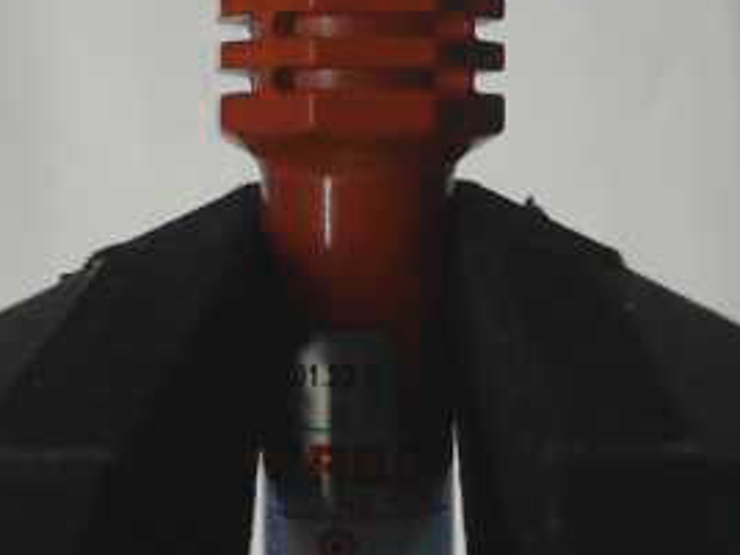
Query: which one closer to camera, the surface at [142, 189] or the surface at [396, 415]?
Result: the surface at [396, 415]
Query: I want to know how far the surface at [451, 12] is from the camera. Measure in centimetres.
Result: approx. 14.5 cm
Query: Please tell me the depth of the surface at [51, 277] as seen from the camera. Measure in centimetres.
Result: approx. 25.6 cm
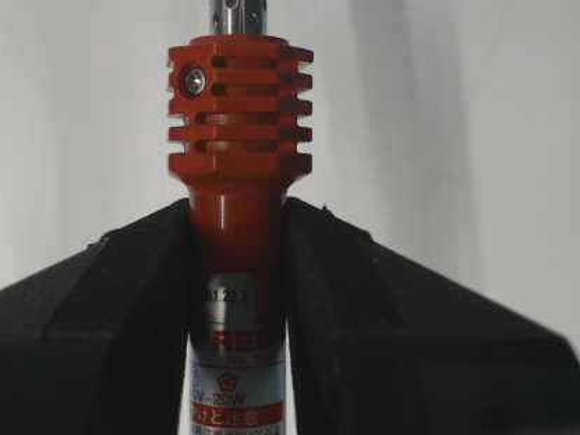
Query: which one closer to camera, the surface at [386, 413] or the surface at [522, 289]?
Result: the surface at [386, 413]
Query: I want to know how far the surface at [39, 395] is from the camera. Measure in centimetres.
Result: approx. 7.4 cm
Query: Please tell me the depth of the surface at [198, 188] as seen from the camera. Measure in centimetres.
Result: approx. 14.8 cm
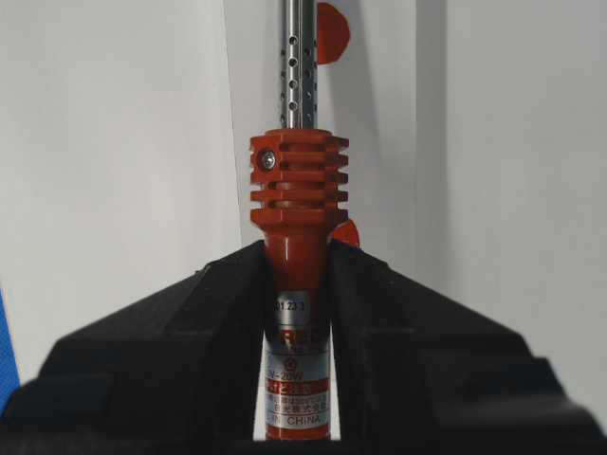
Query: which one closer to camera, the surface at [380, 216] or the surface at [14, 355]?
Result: the surface at [380, 216]
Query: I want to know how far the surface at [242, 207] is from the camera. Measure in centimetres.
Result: approx. 19.0 cm
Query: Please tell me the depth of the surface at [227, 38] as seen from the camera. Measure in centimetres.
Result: approx. 18.0 cm
